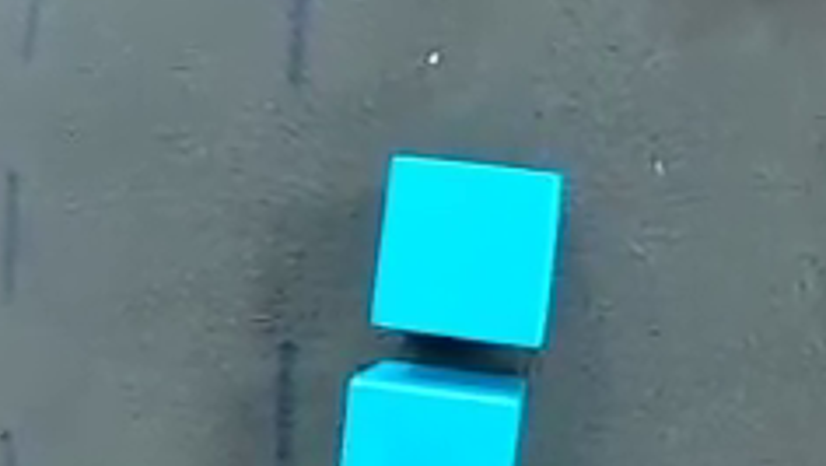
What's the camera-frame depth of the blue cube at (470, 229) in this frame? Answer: 12.5 centimetres, roughly.
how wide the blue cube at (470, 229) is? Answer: roughly 2.9 centimetres
